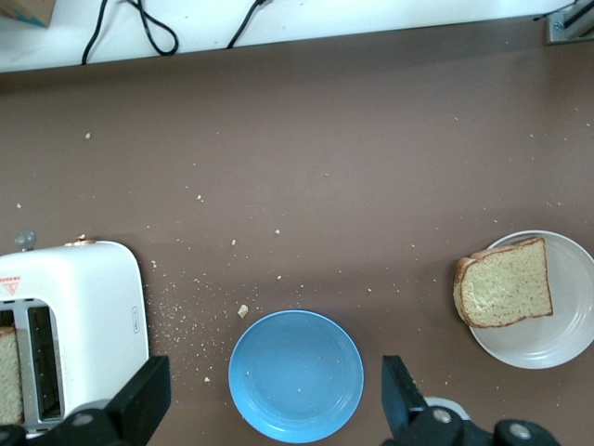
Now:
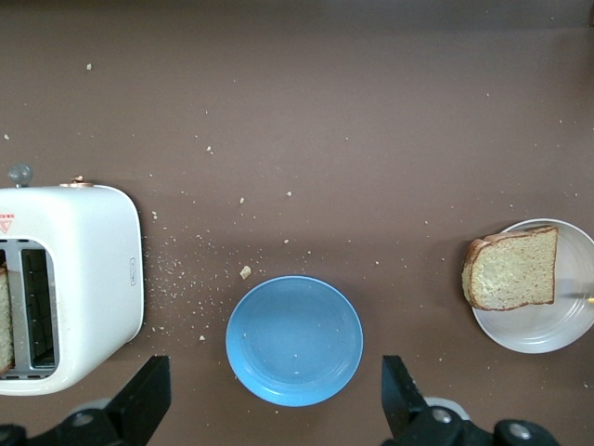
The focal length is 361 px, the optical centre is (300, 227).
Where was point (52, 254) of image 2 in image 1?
[54, 309]
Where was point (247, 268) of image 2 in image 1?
[244, 307]
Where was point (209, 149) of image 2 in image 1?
[199, 197]
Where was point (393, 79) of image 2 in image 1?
[363, 115]
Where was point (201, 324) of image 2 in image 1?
[205, 366]
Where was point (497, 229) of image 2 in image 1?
[483, 246]
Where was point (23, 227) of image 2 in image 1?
[28, 287]
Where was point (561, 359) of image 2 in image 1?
[573, 372]
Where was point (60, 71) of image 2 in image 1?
[63, 142]
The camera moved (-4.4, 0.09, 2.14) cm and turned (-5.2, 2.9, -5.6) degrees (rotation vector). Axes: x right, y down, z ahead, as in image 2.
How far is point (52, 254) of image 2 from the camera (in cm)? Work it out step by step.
Match in image 1: (54, 309)
Lens distortion: small
With the camera's turn undone = (54, 309) rotated by (5.2, -2.9, 5.6) degrees = (24, 252)
Disparity in x = 24 - 52 = -28 px
Pixels from centre = 24 - 300 = -276 px
Depth = (focal length * move right - pixels from centre * move ahead) / disparity = (361 * (-4.4) - (-276) * 2.14) / (-28) = (-1588.4 - (-590.64)) / (-28) = -997.76 / (-28) = 35.6 cm
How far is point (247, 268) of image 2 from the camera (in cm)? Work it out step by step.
Match in image 1: (244, 307)
Lens distortion: small
With the camera's turn undone = (244, 307) rotated by (5.2, -2.9, 5.6) degrees = (220, 267)
Disparity in x = 220 - 247 = -27 px
Pixels from centre = 220 - 300 = -80 px
Depth = (focal length * move right - pixels from centre * move ahead) / disparity = (361 * (-4.4) - (-80) * 2.14) / (-27) = (-1588.4 - (-171.2)) / (-27) = -1417.2 / (-27) = 52.5 cm
